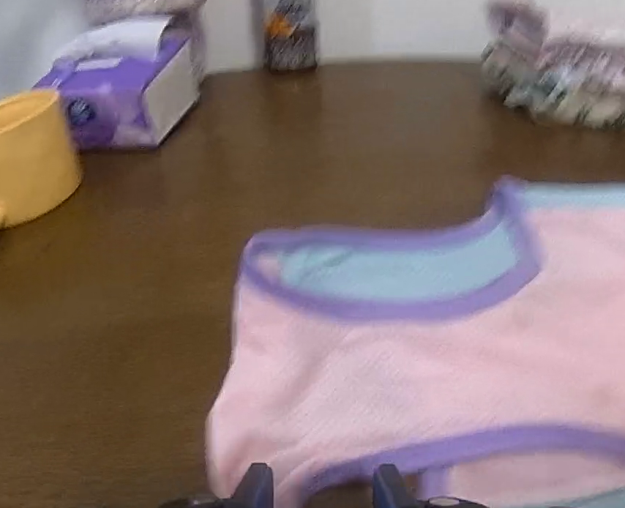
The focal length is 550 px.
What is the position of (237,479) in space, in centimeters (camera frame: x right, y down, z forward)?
(-2.8, 8.2, 18.7)

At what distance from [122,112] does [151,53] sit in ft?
0.20

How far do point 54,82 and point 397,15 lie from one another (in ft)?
1.34

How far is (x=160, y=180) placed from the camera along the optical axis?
1.306 ft

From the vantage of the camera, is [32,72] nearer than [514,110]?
No

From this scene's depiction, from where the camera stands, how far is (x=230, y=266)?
304mm

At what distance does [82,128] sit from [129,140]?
47 mm

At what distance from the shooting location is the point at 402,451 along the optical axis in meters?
0.19

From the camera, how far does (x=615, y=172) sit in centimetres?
38.9

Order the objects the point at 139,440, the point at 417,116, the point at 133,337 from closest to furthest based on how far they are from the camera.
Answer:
the point at 139,440 < the point at 133,337 < the point at 417,116

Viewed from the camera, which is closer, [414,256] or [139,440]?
[139,440]

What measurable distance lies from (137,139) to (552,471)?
39.6 centimetres

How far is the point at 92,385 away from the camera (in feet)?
0.78

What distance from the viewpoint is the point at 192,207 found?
1.182 ft

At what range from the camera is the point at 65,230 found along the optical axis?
1.161 feet

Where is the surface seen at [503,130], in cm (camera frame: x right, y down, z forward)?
(16.4, -11.2, 45.0)

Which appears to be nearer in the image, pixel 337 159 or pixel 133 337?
pixel 133 337

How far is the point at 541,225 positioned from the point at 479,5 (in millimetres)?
439

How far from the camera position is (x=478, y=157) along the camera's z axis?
40.5 cm

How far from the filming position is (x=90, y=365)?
0.811 feet

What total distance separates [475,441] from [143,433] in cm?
13.7

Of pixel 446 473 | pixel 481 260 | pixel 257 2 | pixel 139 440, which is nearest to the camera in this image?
pixel 446 473

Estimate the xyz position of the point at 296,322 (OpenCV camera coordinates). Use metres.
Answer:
(-0.007, 0.031, 0.249)
